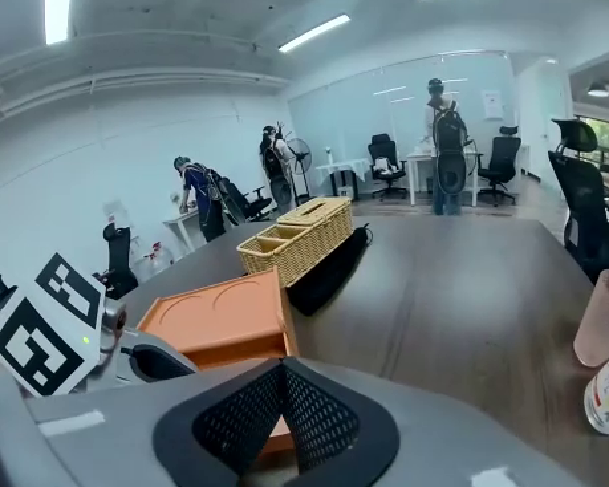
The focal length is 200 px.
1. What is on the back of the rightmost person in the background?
A black backpack
2. Estimate how far from the lens the spot at (146, 183) is. Report lengths in cm.
227.9 cm.
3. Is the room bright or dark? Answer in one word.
Bright
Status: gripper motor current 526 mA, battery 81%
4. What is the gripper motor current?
The gripper motor current is 526 mA.
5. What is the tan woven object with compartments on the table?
A wicker basket
6. Need depth of the box at (211, 315) from the camera. Report lengths in cm.
26.0 cm.
